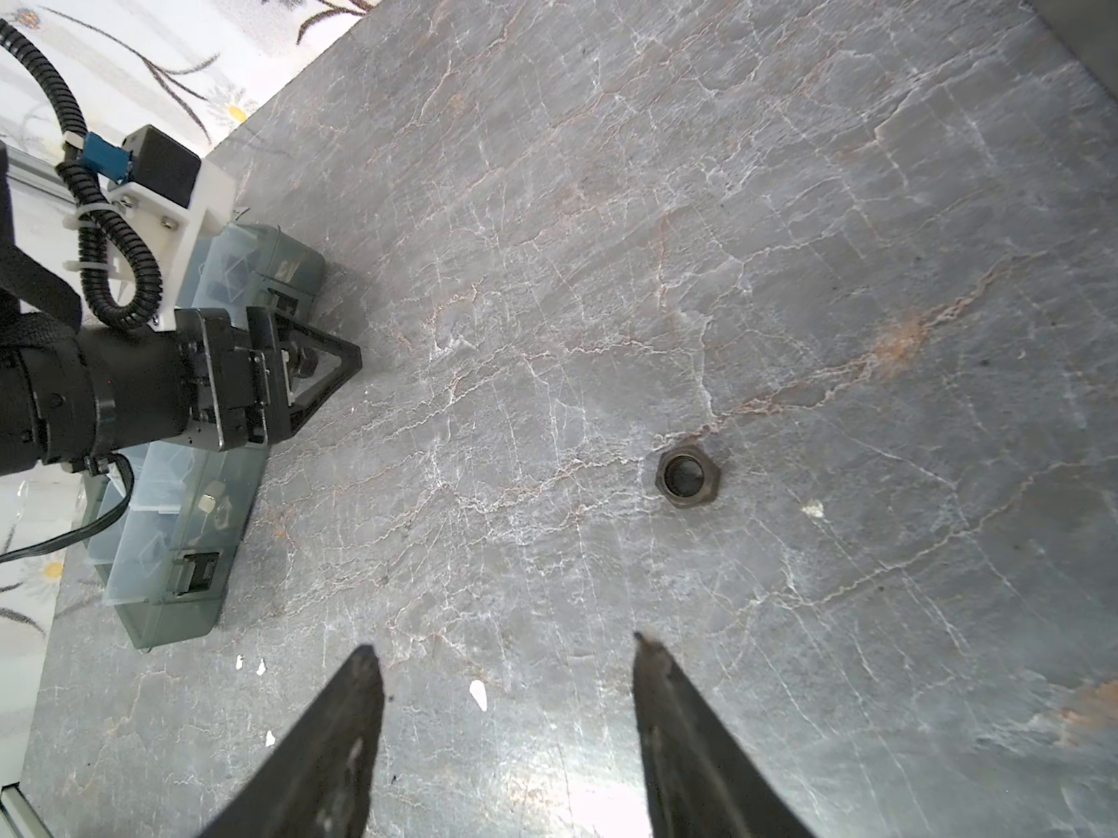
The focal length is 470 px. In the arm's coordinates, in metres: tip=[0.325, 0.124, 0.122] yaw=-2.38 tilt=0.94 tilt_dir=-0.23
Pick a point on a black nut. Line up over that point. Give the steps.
Black nut: at (690, 475)
Spot straight below the gripper: (675, 611)
Offset right in the picture ~ 0.012 m
Offset up in the picture ~ 0.048 m
Picture right, in the arm's axes = (cos(yaw), sin(yaw)) = (cos(-2.38), sin(-2.38)) = (-0.724, -0.690)
Picture up, in the arm's axes = (-sin(yaw), cos(yaw)) = (0.690, -0.724)
Move = offset right * picture right + offset up * picture up = 0.012 * (-0.724, -0.690) + 0.048 * (0.690, -0.724) = (0.024, -0.043) m
New position = tip + move = (0.325, 0.124) + (0.024, -0.043) = (0.349, 0.081) m
Length of the move = sqrt(0.024**2 + (-0.043)**2) = 0.049 m
Lined up before moving (within 0.02 m)? 0.049 >= 0.02, so no
